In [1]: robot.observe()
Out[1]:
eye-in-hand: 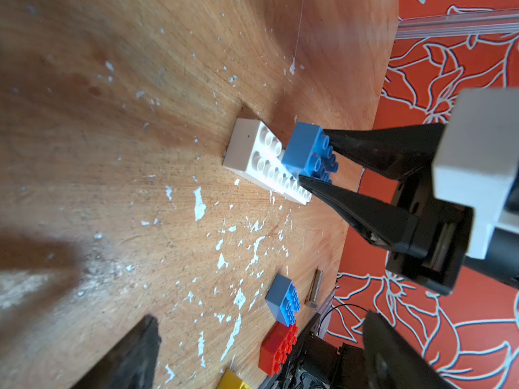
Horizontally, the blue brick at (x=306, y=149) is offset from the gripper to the right.
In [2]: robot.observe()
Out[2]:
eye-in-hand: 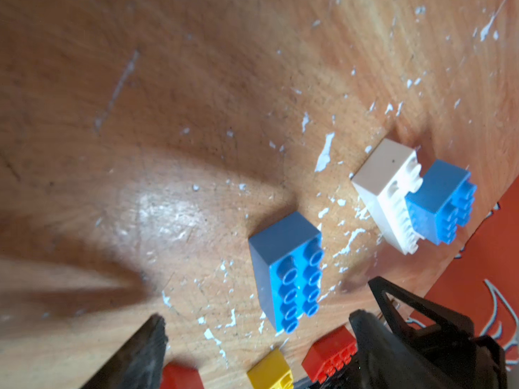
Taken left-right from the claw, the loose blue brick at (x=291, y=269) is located 0.7 in right.
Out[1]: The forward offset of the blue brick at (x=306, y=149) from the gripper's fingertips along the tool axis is 4.1 in.
